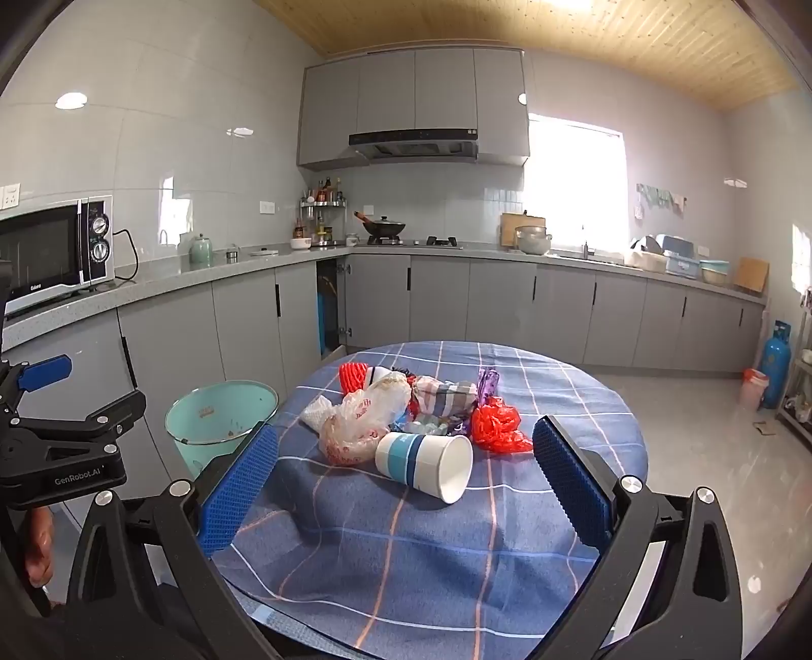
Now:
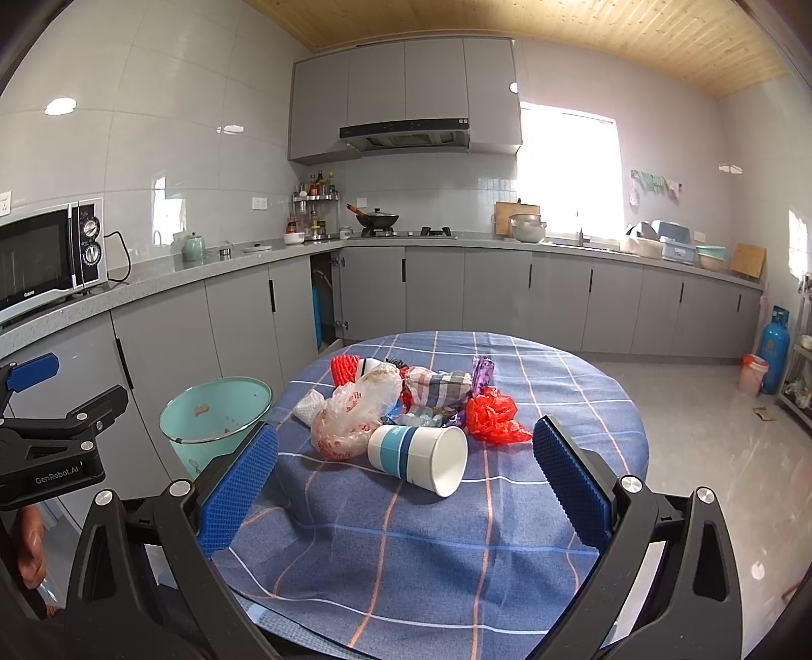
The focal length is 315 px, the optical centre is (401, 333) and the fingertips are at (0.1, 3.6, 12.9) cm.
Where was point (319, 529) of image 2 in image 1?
[326, 533]
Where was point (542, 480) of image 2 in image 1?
[544, 488]
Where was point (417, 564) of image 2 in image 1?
[422, 569]
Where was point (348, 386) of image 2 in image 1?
[358, 393]
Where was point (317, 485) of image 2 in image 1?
[325, 490]
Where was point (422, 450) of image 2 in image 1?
[430, 458]
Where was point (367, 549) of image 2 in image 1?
[374, 553]
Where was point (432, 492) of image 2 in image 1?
[438, 499]
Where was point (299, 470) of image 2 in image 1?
[307, 475]
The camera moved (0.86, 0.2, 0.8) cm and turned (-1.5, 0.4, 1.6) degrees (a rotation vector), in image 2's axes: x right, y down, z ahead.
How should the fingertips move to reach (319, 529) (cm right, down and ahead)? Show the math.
Same point in image 1: (326, 533)
Lens distortion: too large to triangulate
Depth by eye ≈ 24.1 cm
Right of the camera ≈ -7.5 cm
Down from the camera ≈ 18.0 cm
From the fingertips = (right, down, depth) - fingertips = (-7.5, 18.0, 24.1) - (0.1, 3.6, 12.9) = (-7.6, 14.4, 11.2) cm
Would the fingertips close on that exact spot? no
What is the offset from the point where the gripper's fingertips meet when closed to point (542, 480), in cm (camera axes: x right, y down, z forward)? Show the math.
Same point in image 1: (544, 488)
Lens distortion: too large to triangulate
Depth by eye ≈ 28.5 cm
Right of the camera ≈ 15.1 cm
Down from the camera ≈ 15.8 cm
From the fingertips = (right, down, depth) - fingertips = (15.1, 15.8, 28.5) - (0.1, 3.6, 12.9) = (15.0, 12.2, 15.6) cm
Would the fingertips close on that exact spot? no
